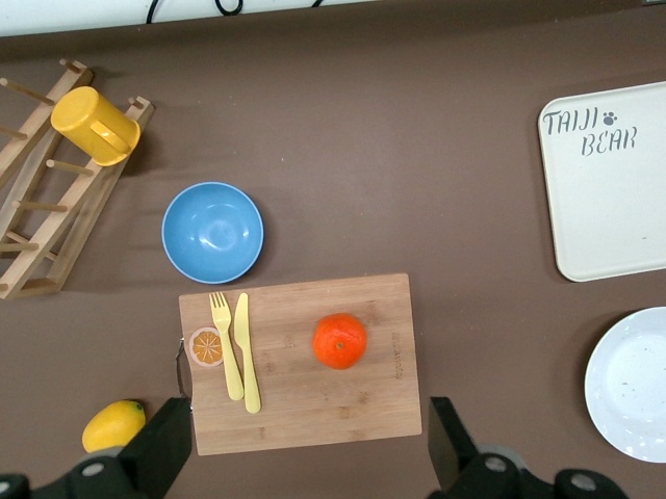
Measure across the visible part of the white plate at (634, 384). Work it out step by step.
Actual size ~ 19.9 cm
Opposite edges: (624, 317), (624, 453)
Apparent size = 453 - 317 = 136 px
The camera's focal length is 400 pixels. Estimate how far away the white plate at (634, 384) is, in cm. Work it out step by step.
Depth = focal length * actual size / apparent size = 400 * 19.9 / 136 = 58.5 cm
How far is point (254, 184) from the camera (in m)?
0.585
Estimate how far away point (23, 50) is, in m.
0.577
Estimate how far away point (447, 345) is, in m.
0.594
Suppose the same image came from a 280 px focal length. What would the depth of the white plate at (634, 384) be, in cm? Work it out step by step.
Depth = focal length * actual size / apparent size = 280 * 19.9 / 136 = 41.0 cm
